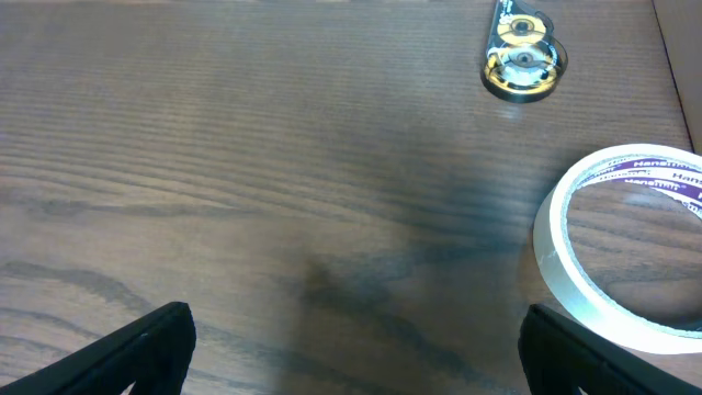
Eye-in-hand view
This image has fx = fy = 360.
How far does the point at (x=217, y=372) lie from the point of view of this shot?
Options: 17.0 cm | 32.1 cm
17.0 cm
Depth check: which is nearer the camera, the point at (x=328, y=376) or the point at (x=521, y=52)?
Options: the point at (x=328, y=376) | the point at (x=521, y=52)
the point at (x=328, y=376)
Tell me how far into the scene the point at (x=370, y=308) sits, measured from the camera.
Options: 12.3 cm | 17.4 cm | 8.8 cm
17.4 cm
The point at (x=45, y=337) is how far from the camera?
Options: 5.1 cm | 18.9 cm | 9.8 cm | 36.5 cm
18.9 cm
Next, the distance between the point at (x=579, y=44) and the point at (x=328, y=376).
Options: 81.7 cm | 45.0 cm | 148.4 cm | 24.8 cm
24.8 cm
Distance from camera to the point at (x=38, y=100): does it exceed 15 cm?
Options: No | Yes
Yes
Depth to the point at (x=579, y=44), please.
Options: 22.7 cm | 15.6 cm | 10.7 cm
22.7 cm
